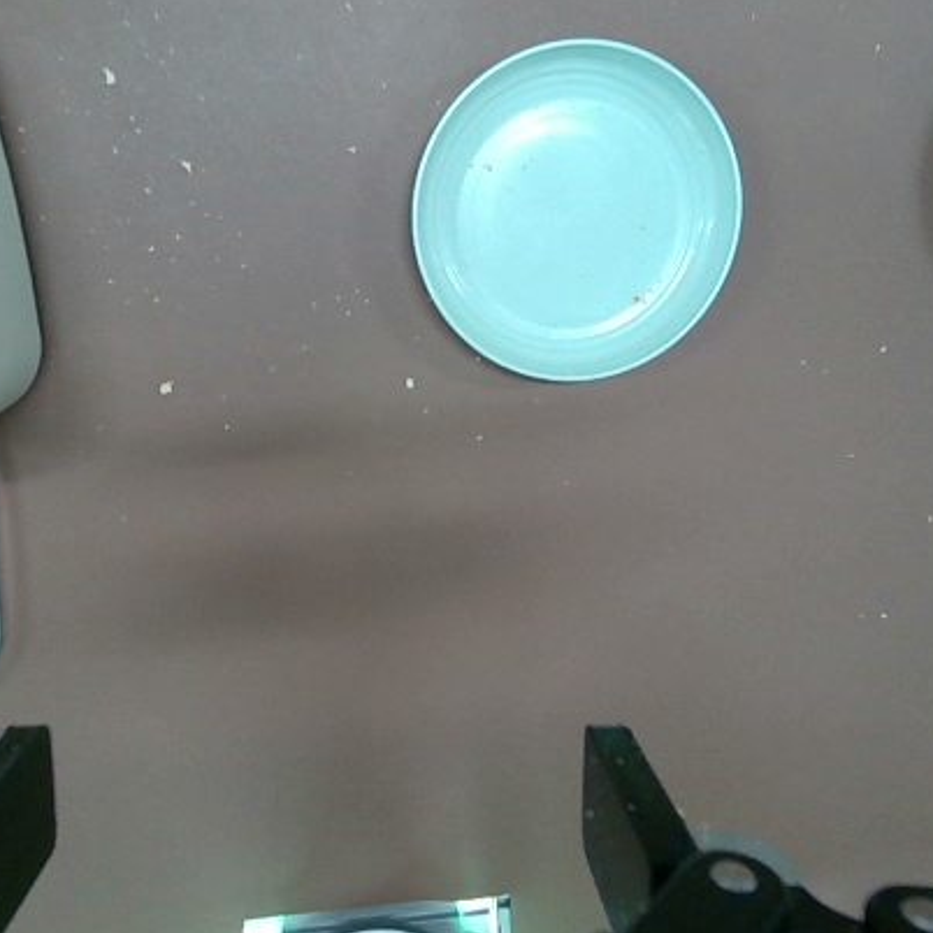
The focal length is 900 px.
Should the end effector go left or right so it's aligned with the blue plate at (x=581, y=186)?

right

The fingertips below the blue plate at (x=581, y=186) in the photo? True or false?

true

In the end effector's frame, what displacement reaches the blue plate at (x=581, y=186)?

0.132 meters to the right / 0.160 meters up / 0.395 meters forward

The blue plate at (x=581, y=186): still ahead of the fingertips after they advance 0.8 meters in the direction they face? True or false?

false

